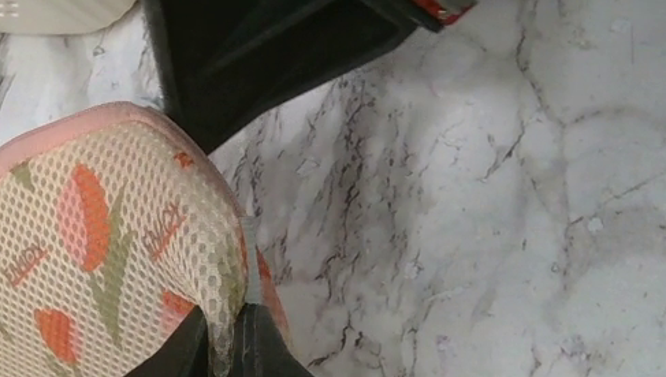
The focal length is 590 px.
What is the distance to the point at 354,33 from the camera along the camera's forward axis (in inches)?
5.78

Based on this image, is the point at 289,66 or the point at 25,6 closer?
the point at 289,66

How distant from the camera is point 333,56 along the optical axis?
152 millimetres

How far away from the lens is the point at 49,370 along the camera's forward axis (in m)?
0.178

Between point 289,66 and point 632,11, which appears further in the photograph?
point 632,11

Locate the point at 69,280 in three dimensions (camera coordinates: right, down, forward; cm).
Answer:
(-7.8, 2.7, 16.4)

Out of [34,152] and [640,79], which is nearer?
[34,152]

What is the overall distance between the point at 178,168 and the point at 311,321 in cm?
14.3

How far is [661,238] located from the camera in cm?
24.4

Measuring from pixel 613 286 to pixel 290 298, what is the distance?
0.436 feet

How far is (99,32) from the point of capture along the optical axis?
1.089 ft

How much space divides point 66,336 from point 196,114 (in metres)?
0.080

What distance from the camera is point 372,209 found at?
27.3 cm

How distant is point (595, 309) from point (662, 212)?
0.147ft

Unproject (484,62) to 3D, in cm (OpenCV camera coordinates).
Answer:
(6.5, -5.4, 27.5)

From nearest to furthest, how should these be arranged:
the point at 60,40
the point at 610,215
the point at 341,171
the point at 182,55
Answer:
the point at 182,55
the point at 610,215
the point at 341,171
the point at 60,40

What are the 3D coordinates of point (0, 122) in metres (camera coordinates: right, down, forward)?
(-0.200, -0.041, 0.338)

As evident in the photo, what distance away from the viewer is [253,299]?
13.7 centimetres

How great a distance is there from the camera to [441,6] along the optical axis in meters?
0.128

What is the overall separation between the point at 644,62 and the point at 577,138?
0.039 metres

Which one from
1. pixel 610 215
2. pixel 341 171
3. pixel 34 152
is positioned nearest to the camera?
pixel 34 152

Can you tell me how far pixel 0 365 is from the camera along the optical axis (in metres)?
0.187

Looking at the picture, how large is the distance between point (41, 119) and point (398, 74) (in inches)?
8.03
